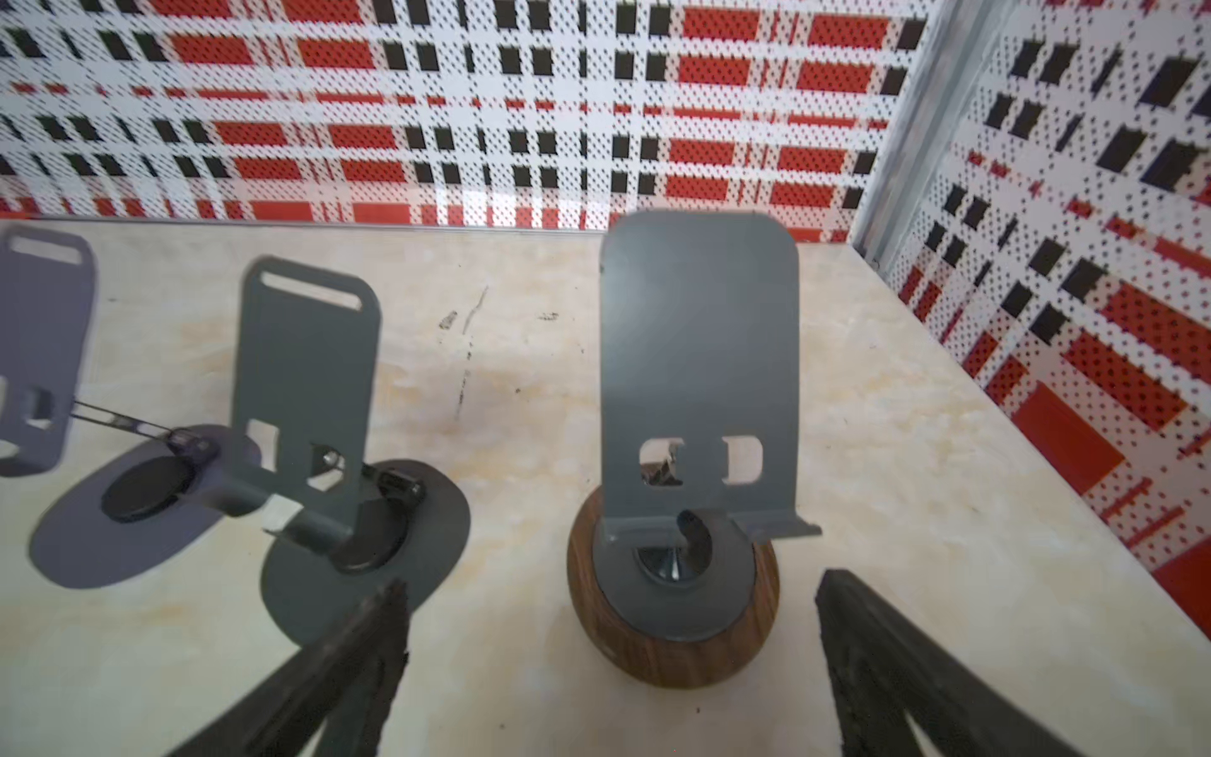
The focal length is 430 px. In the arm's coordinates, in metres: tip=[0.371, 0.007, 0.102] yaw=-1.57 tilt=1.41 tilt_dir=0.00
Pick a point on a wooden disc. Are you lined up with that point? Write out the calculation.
Wooden disc: at (666, 663)
Where the gripper would land if it went straight down: (601, 744)
Offset right in the image ≈ 0.024 m
Offset up in the image ≈ 0.021 m
Image right, in the arm's axes = (cos(yaw), sin(yaw)) = (cos(-1.57), sin(-1.57)) = (0.001, -1.000)
Image up, in the arm's axes = (-sin(yaw), cos(yaw)) = (1.000, 0.001)
Move = offset right * image right + offset up * image up = 0.024 * (0.001, -1.000) + 0.021 * (1.000, 0.001) = (0.021, -0.024) m
Goal = tip + move = (0.371, 0.007) + (0.021, -0.024) = (0.392, -0.017) m
Length of the move = sqrt(0.021^2 + (-0.024)^2) = 0.032 m
Lined up (within 0.02 m)? 0.032 >= 0.02, so no
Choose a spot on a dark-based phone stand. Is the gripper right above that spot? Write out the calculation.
Dark-based phone stand: at (380, 527)
Where the gripper would land if it went straight down: (601, 744)
Offset right in the image ≈ -0.103 m
Offset up in the image ≈ 0.072 m
Image right, in the arm's axes = (cos(yaw), sin(yaw)) = (cos(-1.57), sin(-1.57)) = (0.001, -1.000)
Image up, in the arm's axes = (-sin(yaw), cos(yaw)) = (1.000, 0.001)
Move = offset right * image right + offset up * image up = -0.103 * (0.001, -1.000) + 0.072 * (1.000, 0.001) = (0.072, 0.103) m
Goal = tip + move = (0.371, 0.007) + (0.072, 0.103) = (0.443, 0.110) m
Length of the move = sqrt(0.072^2 + 0.103^2) = 0.126 m
Lined up (within 0.02 m)? 0.126 >= 0.02, so no
